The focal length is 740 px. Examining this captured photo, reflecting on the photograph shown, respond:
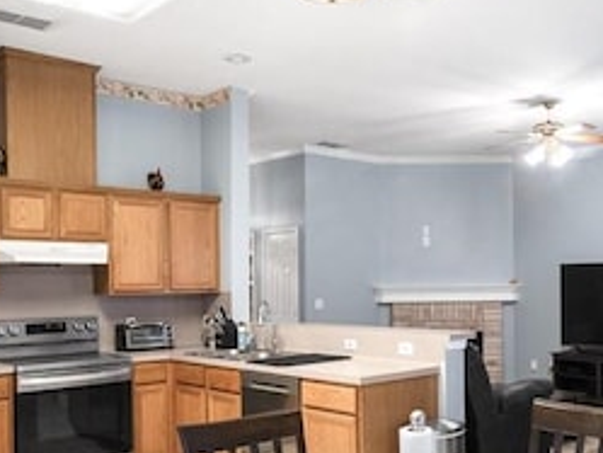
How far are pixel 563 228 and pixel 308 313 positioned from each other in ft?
9.92

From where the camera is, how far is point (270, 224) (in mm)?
8543

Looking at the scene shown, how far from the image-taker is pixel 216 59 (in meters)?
5.20

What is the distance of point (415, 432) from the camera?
1491mm

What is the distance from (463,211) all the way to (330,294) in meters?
1.93

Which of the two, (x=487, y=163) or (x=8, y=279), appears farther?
(x=487, y=163)

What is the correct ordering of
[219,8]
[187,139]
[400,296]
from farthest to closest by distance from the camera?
[400,296] > [187,139] > [219,8]

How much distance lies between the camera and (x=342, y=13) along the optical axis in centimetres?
434

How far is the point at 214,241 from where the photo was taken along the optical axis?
592cm

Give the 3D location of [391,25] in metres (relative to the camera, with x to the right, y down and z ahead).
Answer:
(0.54, -1.15, 4.50)

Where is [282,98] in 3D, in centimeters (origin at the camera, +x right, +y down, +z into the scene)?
(-12, -98, 615)

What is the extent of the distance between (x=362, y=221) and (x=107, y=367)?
4042 millimetres

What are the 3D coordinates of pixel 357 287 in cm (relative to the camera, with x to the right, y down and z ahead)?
(64, 69, 824)

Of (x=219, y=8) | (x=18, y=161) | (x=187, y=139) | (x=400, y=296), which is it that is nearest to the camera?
(x=219, y=8)

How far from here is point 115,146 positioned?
19.3 ft

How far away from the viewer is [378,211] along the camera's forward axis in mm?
8554

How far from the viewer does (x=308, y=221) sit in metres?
8.03

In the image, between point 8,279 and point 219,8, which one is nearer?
point 219,8

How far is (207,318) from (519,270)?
4.21m

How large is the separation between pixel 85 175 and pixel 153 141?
0.78 meters

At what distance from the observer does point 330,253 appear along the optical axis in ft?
26.5

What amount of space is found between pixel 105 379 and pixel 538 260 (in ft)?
17.4
